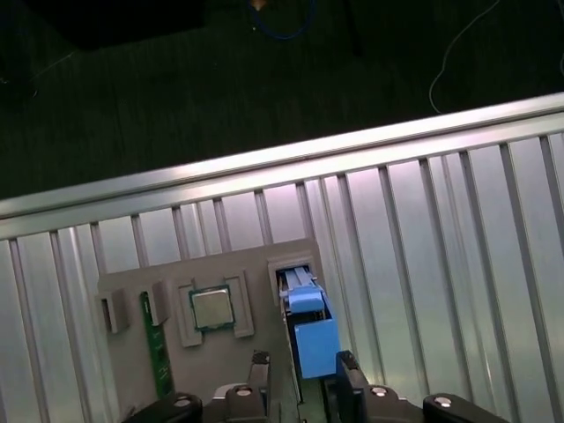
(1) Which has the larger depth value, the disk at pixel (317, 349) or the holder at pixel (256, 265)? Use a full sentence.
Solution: Measured from the camera, the farther of the disk at pixel (317, 349) and the holder at pixel (256, 265) is the holder.
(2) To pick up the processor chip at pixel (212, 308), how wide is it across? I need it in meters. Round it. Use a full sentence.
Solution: The true width of the processor chip at pixel (212, 308) is 0.03 m.
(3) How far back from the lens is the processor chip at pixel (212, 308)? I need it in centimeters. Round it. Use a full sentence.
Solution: The range from the camera to the processor chip at pixel (212, 308) is 31 cm.
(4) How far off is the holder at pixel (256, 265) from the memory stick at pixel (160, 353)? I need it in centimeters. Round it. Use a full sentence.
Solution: The holder at pixel (256, 265) lies at a distance from the memory stick at pixel (160, 353) of about 11 cm.
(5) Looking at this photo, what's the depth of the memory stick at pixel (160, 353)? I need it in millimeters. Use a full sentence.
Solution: From the viewpoint of this photo, the memory stick at pixel (160, 353) is 305 mm away.
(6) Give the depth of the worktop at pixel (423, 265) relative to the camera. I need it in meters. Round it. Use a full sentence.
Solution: The worktop at pixel (423, 265) is at a depth of 0.33 m.
